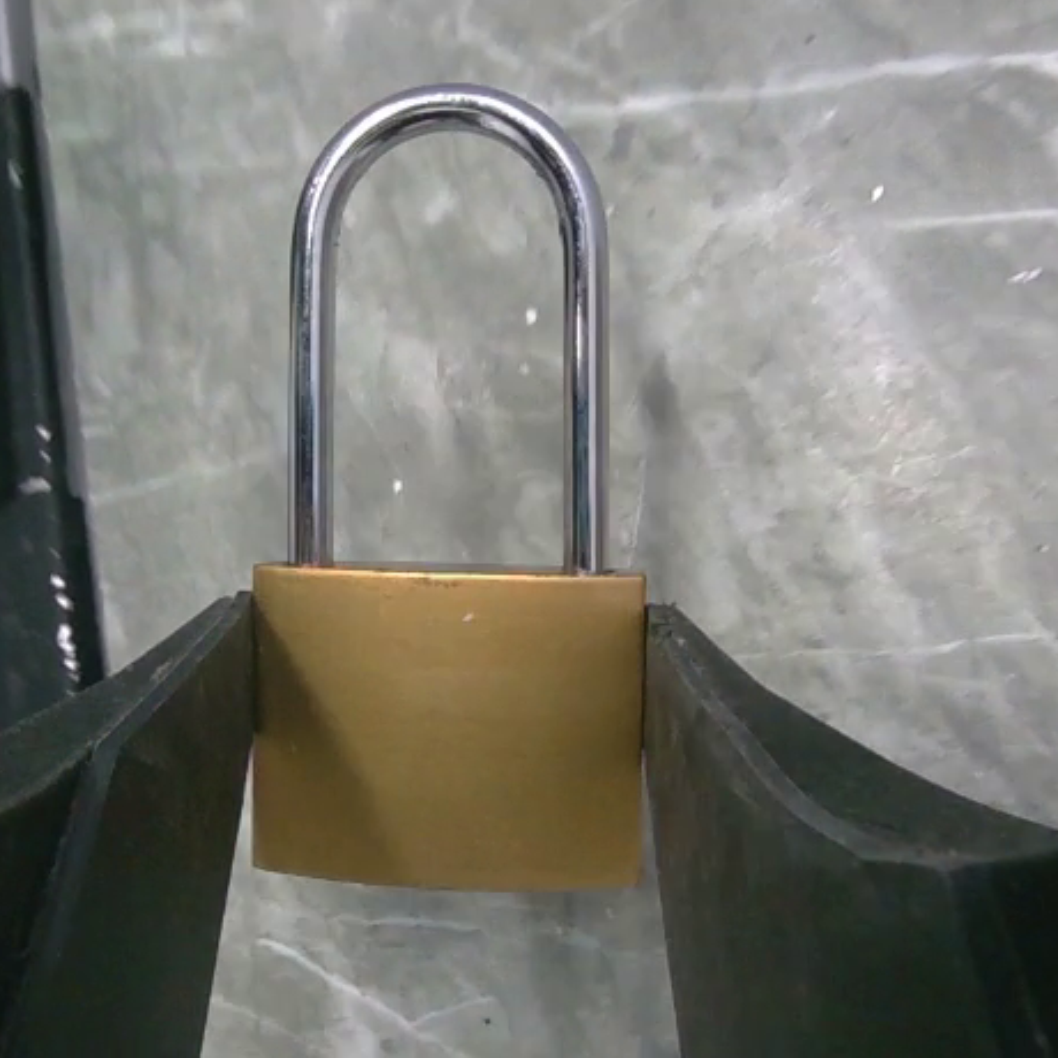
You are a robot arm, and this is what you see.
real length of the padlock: 4 inches
